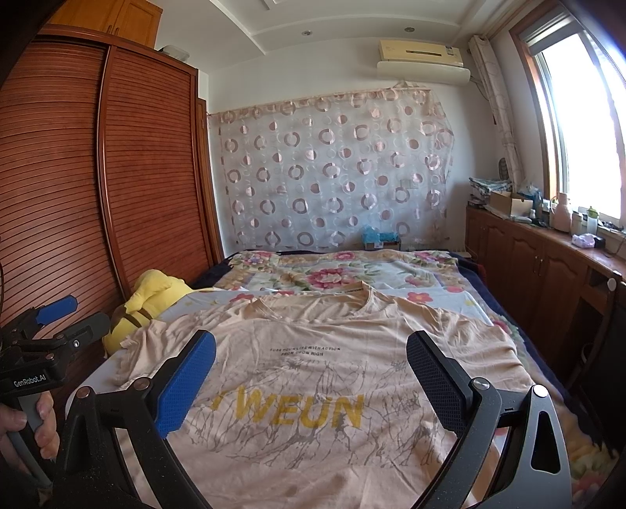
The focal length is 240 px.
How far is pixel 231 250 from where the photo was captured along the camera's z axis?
2422 mm

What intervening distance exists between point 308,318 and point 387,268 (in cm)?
94.2

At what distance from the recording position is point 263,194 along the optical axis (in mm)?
2165

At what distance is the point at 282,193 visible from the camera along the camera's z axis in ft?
6.991

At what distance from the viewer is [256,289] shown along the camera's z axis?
1137mm

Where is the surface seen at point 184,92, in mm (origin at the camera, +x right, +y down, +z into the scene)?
(-752, -1037, 1003)

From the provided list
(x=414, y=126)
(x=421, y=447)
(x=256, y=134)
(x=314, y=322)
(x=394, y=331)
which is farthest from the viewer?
(x=256, y=134)

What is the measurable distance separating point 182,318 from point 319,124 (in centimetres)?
199.6

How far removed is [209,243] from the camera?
1420mm

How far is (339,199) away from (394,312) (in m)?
1.812

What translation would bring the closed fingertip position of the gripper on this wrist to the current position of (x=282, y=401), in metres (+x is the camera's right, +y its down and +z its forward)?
(-0.034, 0.114, 0.110)

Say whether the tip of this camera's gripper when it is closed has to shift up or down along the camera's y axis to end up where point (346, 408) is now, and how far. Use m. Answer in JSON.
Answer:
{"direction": "down", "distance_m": 0.112}

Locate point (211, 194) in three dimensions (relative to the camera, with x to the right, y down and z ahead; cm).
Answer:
(-95.8, -69.8, 210.8)

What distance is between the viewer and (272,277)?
1.279 metres

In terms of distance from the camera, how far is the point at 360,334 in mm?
342

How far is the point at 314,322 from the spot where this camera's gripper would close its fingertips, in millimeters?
274

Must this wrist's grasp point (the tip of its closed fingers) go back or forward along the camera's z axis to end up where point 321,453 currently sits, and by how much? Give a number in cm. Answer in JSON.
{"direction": "forward", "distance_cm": 4.1}

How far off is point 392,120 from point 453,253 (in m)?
1.251

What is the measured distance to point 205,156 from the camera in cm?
136.0

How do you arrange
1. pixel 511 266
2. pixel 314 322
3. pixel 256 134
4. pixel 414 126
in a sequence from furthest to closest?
pixel 256 134 > pixel 414 126 > pixel 511 266 > pixel 314 322

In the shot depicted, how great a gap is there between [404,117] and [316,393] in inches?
85.99

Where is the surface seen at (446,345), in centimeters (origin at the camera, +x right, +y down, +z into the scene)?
(18.7, 10.8, 28.3)

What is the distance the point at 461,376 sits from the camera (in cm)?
6.7

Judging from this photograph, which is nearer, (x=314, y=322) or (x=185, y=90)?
(x=314, y=322)

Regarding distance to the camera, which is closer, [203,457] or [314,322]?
[203,457]

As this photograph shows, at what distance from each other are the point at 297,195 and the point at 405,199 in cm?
97.0
